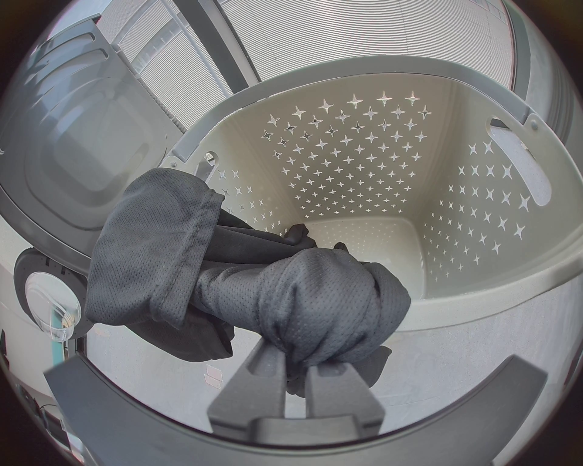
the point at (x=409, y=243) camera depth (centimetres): 33
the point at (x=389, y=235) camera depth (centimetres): 35
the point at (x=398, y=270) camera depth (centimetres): 32
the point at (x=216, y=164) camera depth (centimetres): 20
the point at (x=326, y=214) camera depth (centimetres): 40
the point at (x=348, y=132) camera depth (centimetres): 20
